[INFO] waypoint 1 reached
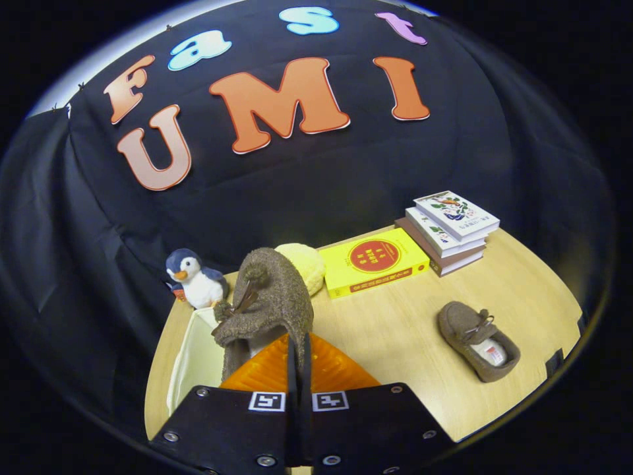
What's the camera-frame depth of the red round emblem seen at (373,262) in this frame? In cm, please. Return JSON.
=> {"value_cm": 51.5}
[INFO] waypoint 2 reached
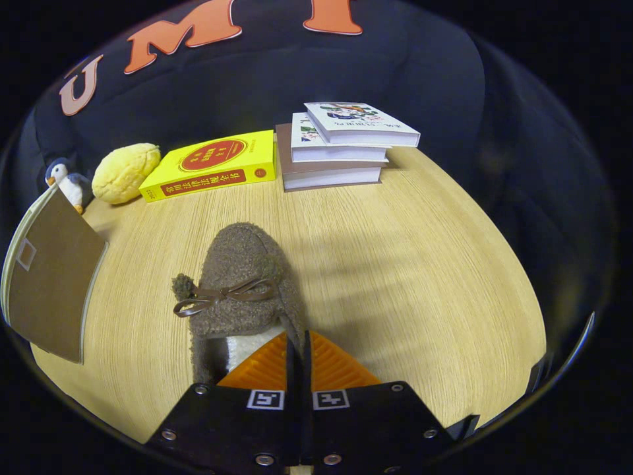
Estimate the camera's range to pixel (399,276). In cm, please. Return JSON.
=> {"value_cm": 22.7}
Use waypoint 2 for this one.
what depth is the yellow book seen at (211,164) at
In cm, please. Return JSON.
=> {"value_cm": 32.6}
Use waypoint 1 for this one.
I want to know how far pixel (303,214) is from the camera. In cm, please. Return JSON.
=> {"value_cm": 69.3}
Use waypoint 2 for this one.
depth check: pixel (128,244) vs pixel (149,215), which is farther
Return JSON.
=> {"value": "pixel (149,215)"}
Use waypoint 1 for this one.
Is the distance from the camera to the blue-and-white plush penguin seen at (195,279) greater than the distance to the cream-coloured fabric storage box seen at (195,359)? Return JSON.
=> {"value": true}
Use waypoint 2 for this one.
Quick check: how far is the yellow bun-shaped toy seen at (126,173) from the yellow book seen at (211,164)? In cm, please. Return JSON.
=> {"value_cm": 18.0}
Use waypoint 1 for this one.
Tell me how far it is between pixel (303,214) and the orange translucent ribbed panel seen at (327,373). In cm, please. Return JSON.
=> {"value_cm": 62.8}
